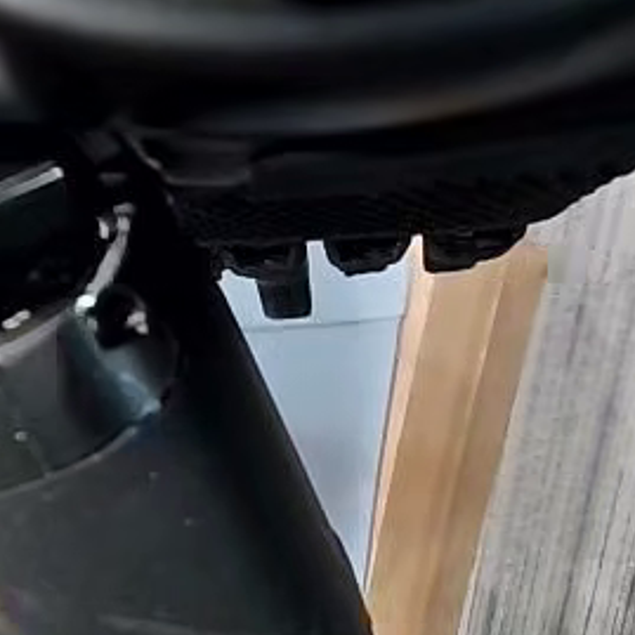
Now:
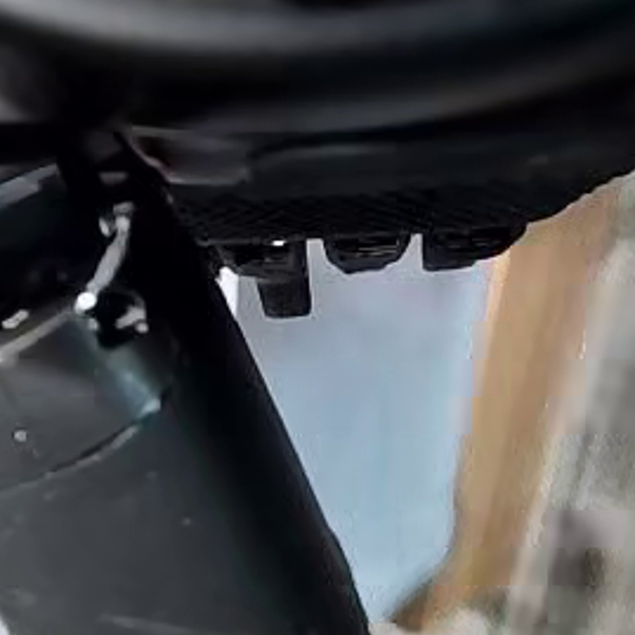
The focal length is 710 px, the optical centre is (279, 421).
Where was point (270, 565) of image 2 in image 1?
on the gripper
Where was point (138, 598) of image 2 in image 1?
on the gripper
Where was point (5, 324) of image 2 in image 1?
on the gripper
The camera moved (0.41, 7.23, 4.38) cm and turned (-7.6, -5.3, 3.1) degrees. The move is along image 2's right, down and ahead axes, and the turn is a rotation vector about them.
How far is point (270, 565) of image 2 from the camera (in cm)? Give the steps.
In image 1: it moves with the camera, so can't triangulate
Depth ≈ 7.5 cm
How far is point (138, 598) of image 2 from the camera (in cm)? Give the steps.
In image 1: it moves with the camera, so can't triangulate
Depth ≈ 7.1 cm
